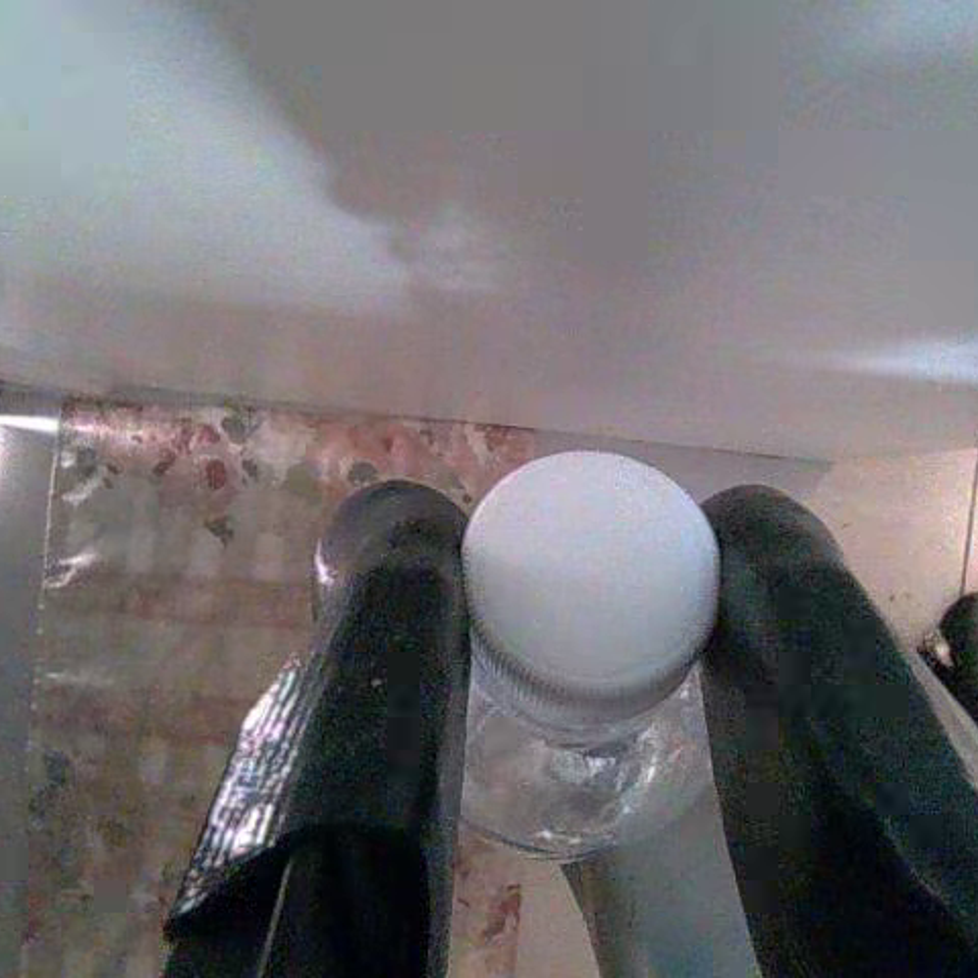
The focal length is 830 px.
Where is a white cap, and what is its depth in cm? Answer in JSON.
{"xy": [587, 549], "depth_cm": 8.7}
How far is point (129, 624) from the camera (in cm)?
66.7
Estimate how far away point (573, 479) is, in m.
0.09
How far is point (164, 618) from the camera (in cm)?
66.5
